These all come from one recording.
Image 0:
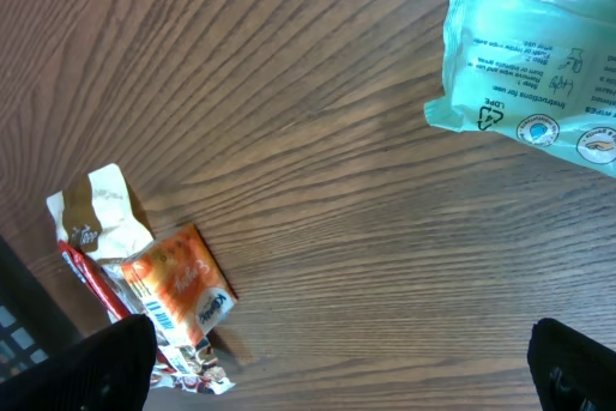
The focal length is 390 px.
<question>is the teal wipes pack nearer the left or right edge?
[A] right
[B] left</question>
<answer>A</answer>
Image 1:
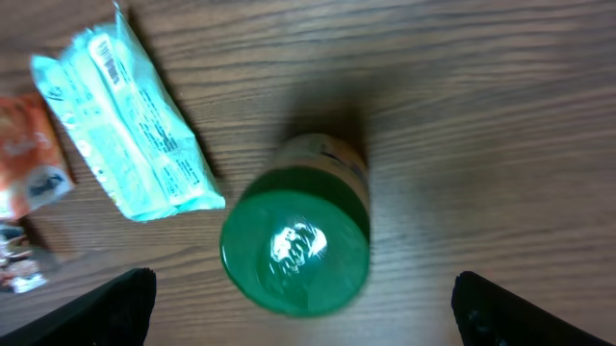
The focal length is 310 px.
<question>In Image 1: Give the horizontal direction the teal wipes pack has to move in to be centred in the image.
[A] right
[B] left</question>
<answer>A</answer>
